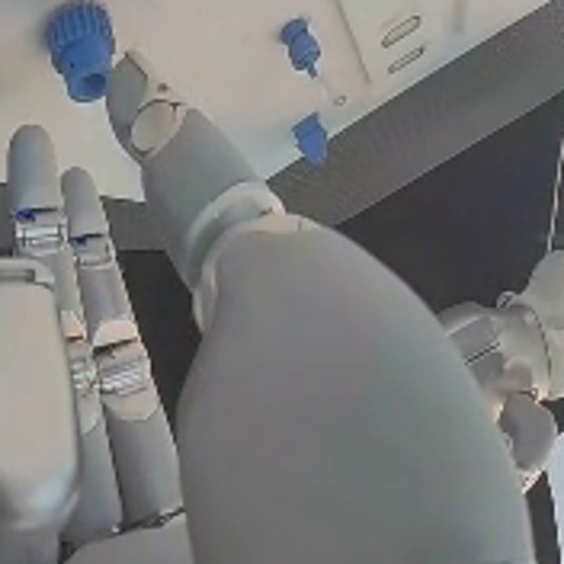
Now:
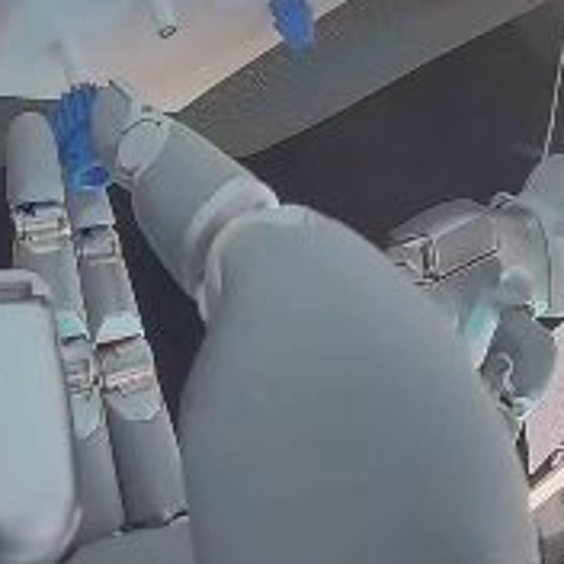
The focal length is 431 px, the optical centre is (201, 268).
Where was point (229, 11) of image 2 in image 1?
[260, 131]
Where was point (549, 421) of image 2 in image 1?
out of view
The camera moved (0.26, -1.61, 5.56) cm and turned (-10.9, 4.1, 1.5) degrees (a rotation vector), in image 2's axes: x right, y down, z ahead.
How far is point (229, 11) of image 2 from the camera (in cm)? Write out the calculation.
In image 1: (260, 131)
Lens distortion: too large to triangulate
Depth by eye ≈ 21.1 cm
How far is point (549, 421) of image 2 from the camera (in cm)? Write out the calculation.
In image 1: out of view, so can't triangulate
Depth by eye ≈ 96.6 cm
